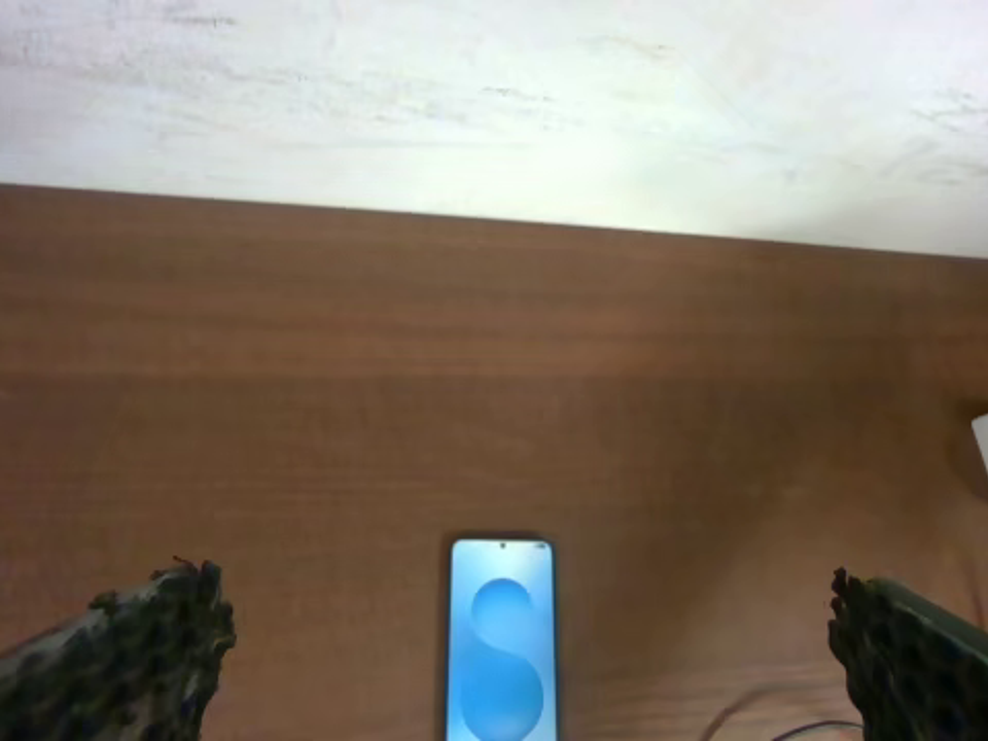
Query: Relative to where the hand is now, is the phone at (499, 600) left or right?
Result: Left
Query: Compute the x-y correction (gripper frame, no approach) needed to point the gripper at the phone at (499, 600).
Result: 3.1 cm to the left, 27.3 cm down
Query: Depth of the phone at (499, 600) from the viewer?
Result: 46.2 cm
